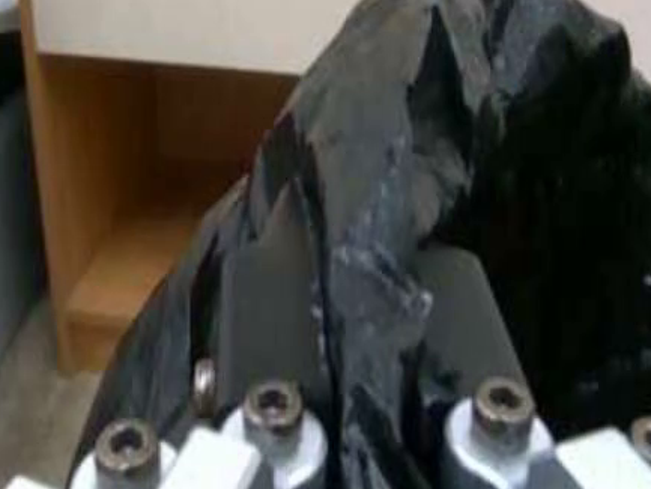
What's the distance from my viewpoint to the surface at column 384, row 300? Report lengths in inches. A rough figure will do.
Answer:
4 in from the camera.
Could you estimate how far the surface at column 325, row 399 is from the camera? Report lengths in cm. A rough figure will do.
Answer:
Its depth is about 10 cm.
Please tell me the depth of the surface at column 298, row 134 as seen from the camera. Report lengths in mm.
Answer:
About 138 mm from the camera.
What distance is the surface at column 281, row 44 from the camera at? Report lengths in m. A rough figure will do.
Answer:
0.62 m, roughly.
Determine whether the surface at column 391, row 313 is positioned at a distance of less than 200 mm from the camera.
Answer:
Yes.
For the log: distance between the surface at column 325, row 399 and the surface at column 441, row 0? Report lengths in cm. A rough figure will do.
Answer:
My estimate is 8 cm.
